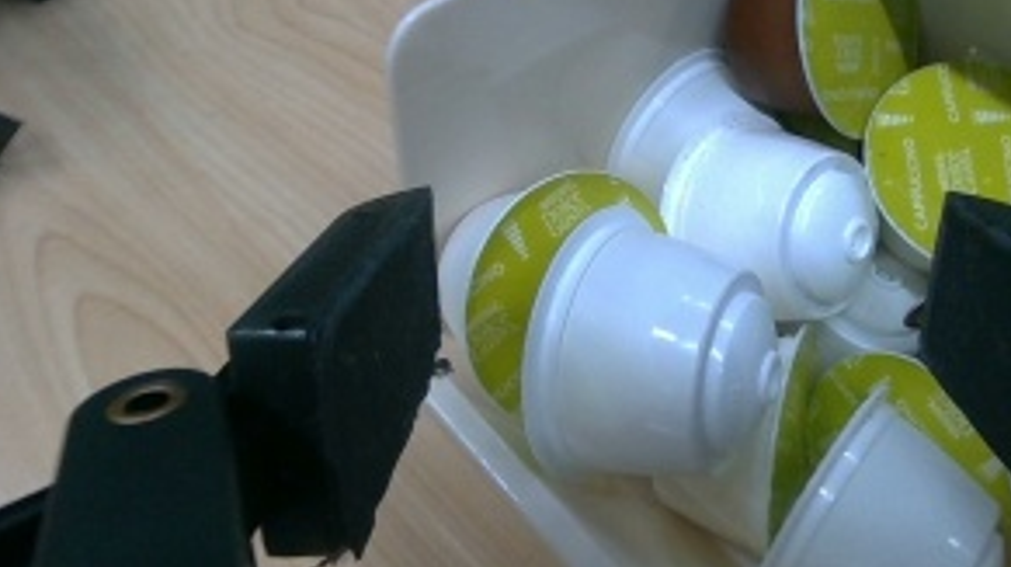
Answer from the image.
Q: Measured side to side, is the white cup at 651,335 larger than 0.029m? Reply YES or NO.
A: YES
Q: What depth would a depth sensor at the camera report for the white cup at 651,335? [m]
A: approx. 0.125m
